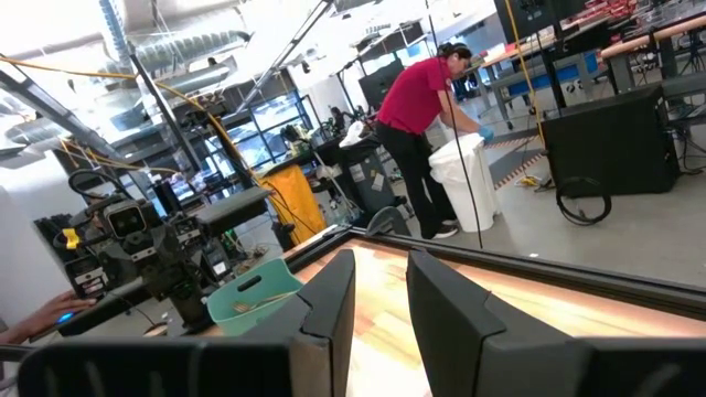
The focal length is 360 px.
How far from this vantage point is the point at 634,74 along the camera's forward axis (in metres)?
2.199

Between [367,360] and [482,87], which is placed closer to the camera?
[367,360]

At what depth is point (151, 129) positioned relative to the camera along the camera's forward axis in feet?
15.177

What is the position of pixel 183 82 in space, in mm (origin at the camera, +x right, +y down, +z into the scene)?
(-2106, -1495, 4504)

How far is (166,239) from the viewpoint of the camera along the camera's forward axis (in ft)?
1.814

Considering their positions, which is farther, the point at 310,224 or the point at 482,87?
the point at 482,87

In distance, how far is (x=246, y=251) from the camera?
3.815m

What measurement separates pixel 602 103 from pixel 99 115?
5061mm

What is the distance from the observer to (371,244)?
0.739 metres

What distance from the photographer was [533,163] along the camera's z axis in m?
3.136

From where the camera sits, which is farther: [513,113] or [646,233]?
[513,113]

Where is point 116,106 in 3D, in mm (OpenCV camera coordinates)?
(-2894, -1163, 4395)

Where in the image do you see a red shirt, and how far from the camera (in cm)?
(417, 131), 234.3 cm

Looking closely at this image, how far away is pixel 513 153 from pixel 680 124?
1.712 meters

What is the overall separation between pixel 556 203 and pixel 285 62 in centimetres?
374.4

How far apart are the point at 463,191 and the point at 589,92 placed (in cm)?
153.4

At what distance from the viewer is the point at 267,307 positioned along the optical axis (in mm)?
465

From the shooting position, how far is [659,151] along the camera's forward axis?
184.6 cm
